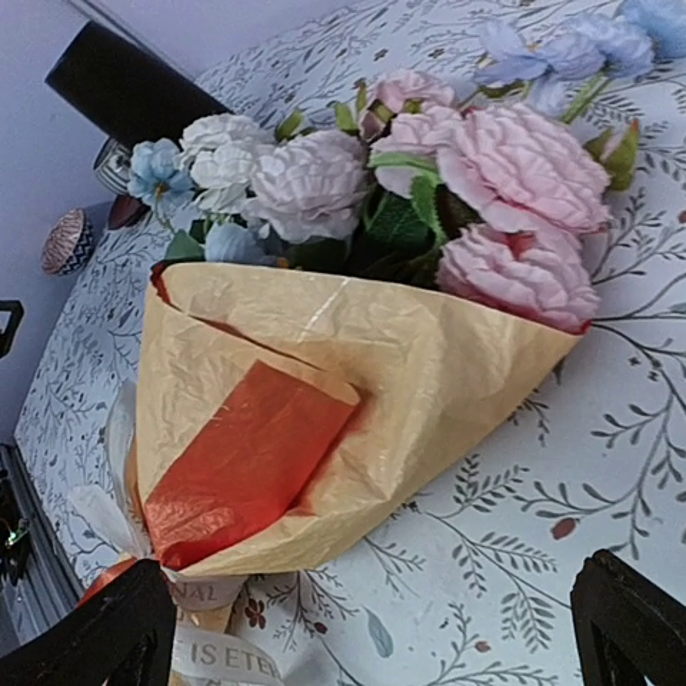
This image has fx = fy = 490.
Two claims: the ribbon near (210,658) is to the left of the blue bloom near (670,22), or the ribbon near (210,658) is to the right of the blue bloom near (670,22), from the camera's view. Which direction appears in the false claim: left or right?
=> right
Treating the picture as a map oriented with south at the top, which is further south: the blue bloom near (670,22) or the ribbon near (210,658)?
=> the blue bloom
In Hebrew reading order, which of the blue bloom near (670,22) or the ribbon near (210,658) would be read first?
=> the blue bloom
